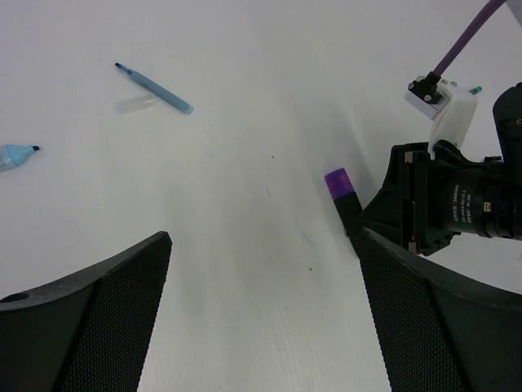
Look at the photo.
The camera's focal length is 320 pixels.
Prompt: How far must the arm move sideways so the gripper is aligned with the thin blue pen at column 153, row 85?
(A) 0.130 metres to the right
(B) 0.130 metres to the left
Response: (B)

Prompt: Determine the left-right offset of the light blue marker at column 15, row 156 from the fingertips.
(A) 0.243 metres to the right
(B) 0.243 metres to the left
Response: (B)

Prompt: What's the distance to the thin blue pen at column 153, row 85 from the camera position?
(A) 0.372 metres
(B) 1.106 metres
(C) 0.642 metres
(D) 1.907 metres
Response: (A)

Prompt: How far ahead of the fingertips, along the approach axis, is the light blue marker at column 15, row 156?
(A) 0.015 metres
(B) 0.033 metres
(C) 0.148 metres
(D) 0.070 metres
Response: (C)

